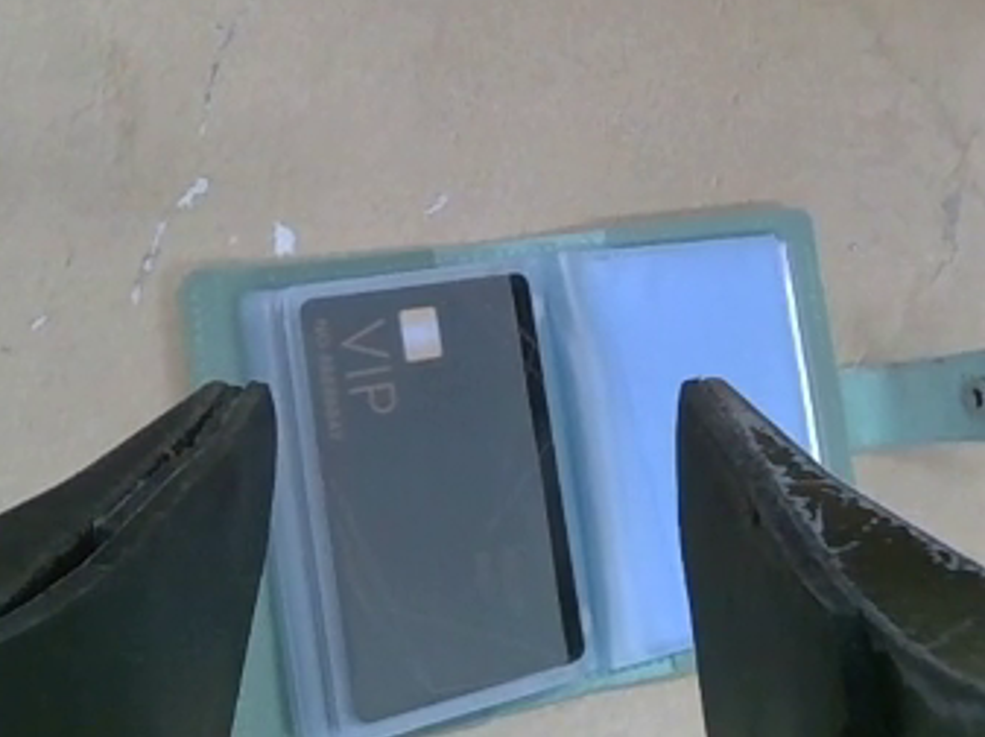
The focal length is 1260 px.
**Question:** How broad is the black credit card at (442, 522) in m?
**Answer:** It measures about 0.051 metres.

